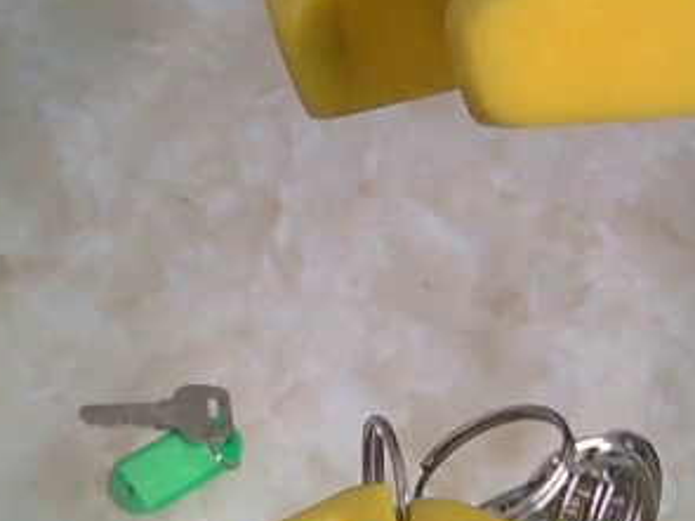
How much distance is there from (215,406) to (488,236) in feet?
0.552

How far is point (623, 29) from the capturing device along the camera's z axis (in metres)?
0.096

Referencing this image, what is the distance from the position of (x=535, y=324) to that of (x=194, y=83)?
19.8 centimetres

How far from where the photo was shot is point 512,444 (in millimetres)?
386

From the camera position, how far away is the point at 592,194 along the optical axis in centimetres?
49.7

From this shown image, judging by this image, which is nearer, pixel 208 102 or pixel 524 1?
pixel 524 1

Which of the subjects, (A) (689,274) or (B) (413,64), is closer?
(B) (413,64)

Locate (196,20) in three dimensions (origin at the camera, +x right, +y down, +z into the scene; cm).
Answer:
(-7.7, -12.3, 47.3)

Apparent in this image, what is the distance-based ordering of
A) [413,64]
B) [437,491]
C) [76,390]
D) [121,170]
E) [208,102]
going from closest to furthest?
[413,64] < [76,390] < [437,491] < [121,170] < [208,102]

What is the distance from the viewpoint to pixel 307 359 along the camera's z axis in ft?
1.240

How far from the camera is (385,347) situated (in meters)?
0.394

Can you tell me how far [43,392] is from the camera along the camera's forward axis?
335 mm

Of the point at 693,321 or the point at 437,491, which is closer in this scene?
the point at 437,491

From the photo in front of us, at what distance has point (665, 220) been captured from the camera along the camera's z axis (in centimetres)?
50.5

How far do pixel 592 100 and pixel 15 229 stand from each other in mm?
311

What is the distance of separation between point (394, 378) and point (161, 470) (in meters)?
0.105

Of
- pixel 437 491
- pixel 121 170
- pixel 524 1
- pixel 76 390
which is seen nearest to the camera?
pixel 524 1

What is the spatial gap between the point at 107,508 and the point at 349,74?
23.8 cm

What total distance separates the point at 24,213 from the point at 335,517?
1.044ft

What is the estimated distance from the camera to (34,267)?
1.187ft

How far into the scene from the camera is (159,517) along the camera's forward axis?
32.3cm

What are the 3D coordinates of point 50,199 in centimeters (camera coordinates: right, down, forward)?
(-12.0, -2.5, 38.2)

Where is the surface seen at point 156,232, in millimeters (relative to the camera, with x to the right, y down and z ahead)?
(-79, -12, 390)
